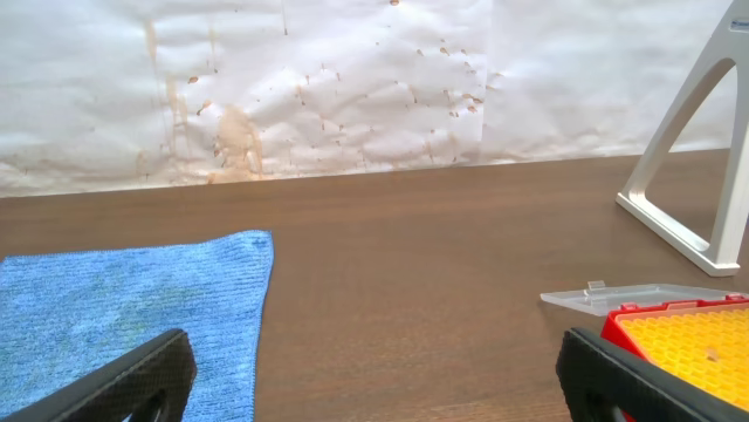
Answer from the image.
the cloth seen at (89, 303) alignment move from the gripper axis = left: 28 cm, down: 16 cm
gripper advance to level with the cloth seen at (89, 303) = 19 cm
